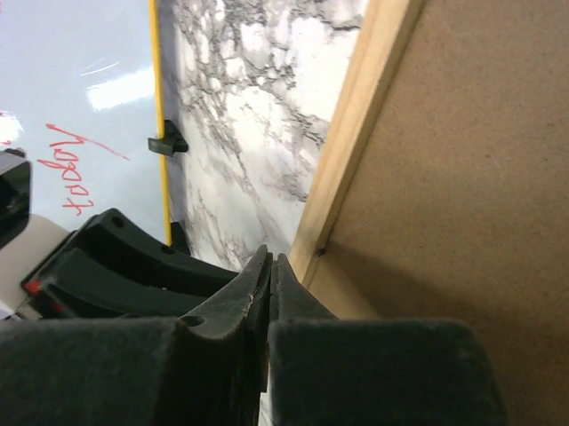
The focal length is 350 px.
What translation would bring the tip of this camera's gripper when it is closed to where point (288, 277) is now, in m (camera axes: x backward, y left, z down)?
(0.038, -0.006, 0.000)

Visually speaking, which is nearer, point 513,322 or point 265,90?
point 513,322

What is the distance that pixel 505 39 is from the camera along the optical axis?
0.265 ft

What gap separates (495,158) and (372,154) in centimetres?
4.3

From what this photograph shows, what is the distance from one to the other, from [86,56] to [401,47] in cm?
34.2

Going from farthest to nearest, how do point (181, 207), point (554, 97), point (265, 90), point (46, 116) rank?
point (181, 207) > point (46, 116) > point (265, 90) > point (554, 97)

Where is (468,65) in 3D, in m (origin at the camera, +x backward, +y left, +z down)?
(-0.089, -0.047, -0.039)

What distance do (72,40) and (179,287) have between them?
0.279 m

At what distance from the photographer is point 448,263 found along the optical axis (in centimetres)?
10.7

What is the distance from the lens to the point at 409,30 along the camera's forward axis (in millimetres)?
101

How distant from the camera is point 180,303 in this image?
0.179 metres

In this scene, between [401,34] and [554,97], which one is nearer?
[554,97]

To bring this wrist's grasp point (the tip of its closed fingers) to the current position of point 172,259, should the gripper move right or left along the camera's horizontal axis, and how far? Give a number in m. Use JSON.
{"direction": "left", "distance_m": 0.062}

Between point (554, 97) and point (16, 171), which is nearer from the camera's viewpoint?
point (554, 97)

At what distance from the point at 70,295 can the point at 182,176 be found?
0.919 feet

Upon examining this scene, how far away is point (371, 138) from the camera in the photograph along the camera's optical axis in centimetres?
12.3

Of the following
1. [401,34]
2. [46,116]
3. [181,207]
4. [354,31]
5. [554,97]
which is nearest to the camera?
[554,97]

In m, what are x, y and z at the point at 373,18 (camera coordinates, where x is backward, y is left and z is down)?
(-0.107, -0.027, -0.061)

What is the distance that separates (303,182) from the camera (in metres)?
0.183

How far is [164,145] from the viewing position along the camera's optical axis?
36.3 cm

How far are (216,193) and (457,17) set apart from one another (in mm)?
256

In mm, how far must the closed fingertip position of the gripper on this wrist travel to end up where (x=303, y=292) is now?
51

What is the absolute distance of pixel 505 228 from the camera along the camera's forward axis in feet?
0.296

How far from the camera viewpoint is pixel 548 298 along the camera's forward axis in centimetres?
8.5

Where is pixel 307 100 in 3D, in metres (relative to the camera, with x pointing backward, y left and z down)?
(-0.165, -0.009, -0.055)

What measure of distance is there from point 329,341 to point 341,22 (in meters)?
0.134

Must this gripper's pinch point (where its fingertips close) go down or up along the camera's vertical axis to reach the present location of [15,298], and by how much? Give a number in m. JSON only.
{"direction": "down", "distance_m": 0.019}
